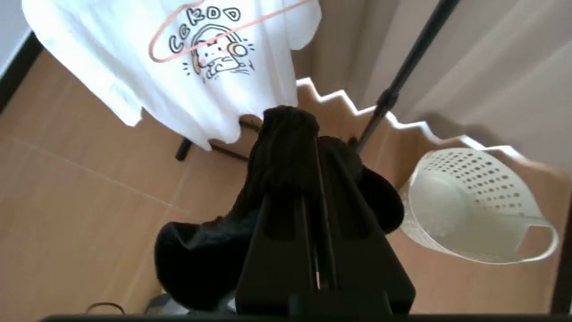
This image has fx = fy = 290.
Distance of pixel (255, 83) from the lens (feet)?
2.8 ft
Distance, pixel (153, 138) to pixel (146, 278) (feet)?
2.1 ft
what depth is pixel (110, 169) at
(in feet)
4.5 ft
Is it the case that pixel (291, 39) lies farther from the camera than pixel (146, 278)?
No
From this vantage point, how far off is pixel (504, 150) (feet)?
4.3 ft
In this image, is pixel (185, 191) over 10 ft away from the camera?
No
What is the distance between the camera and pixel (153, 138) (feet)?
4.7 ft
